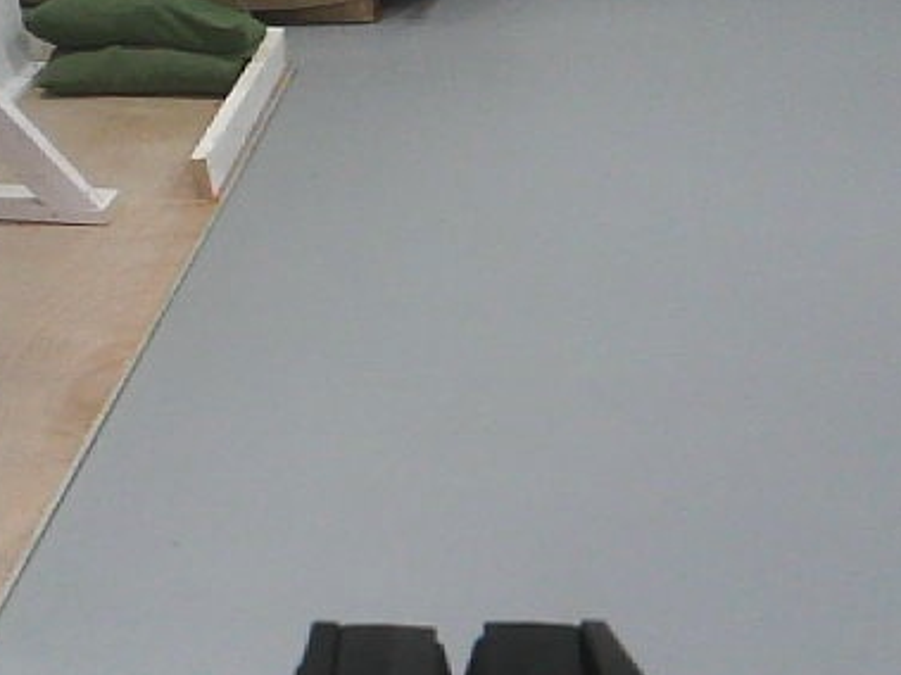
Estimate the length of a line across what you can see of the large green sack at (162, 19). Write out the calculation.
True span ≈ 49.0 cm
Endpoints: (27, 14), (262, 24)
Apparent span = √((262 − 27)² + (24 − 14)²) = 235 px
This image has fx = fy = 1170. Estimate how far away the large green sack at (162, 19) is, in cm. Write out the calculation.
Depth = focal length × true span ÷ apparent span = 1170 × 49.0 ÷ 235 = 244.0 cm
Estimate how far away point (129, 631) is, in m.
1.322
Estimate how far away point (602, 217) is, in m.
2.097
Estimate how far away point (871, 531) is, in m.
1.435
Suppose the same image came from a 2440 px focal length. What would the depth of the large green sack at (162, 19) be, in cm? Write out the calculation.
Depth = focal length × true span ÷ apparent span = 2440 × 49.0 ÷ 235 = 508.8 cm
